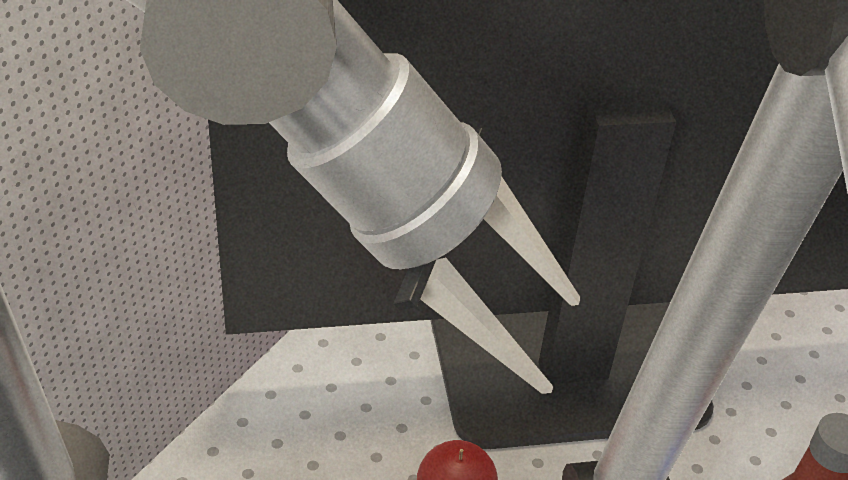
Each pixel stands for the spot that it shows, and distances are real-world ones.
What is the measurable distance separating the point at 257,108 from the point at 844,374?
27.40 inches

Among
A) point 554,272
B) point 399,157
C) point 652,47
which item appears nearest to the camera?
point 399,157

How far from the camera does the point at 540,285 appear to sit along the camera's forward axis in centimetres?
90.5

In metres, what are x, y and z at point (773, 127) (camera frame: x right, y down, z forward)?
(0.141, -0.045, 0.458)

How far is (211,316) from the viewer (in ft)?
4.500

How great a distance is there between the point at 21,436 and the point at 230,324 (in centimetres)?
29.6

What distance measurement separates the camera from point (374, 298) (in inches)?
34.84

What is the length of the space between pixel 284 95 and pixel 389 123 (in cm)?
4.9

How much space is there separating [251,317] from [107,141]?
0.975 ft

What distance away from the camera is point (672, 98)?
31.30 inches

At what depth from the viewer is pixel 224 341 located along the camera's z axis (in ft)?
4.675

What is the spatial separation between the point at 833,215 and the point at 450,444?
1.166 ft

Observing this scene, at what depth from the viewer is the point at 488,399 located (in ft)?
3.063

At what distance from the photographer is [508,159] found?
809 millimetres

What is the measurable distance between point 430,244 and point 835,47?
0.204 m

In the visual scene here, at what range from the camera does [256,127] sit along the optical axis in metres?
0.756

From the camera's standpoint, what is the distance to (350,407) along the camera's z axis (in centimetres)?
93.1

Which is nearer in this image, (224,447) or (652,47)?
(652,47)

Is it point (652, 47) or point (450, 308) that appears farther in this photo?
point (652, 47)

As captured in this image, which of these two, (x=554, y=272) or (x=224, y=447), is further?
(x=224, y=447)

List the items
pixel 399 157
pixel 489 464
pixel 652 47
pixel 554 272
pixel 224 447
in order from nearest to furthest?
pixel 399 157, pixel 554 272, pixel 652 47, pixel 489 464, pixel 224 447

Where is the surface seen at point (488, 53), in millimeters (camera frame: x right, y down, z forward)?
(42, -122, 745)

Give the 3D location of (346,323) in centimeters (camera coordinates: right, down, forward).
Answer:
(-6.1, 6.6, 89.9)
